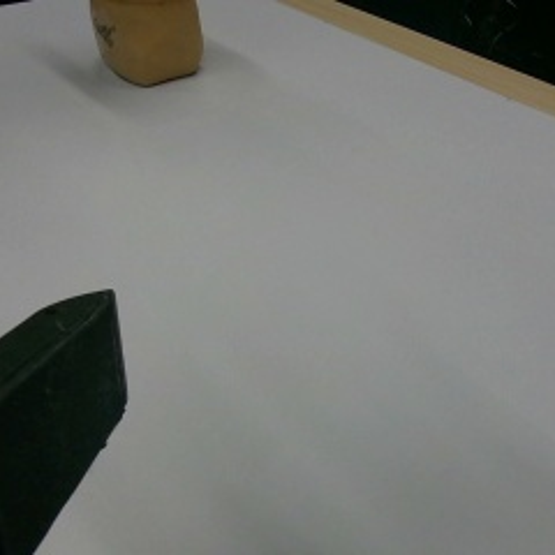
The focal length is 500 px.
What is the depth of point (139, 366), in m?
0.196
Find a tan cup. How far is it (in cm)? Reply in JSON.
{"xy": [149, 28], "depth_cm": 33.7}
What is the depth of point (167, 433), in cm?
17.7
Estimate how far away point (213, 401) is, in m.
0.187
